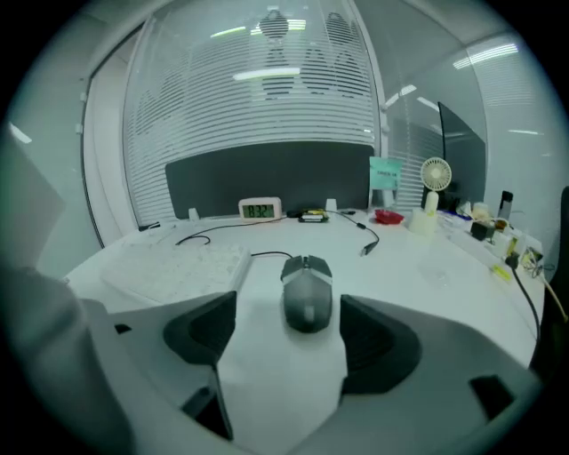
Seen from the camera, the mouse located at column 306, row 299 lies at a depth of 4.8 in.
In camera coordinates, the spot at column 309, row 211 has a depth of 16.9 in.
Checking the spot at column 260, row 232 against the spot at column 166, row 179, the one with less depth is the spot at column 260, row 232.
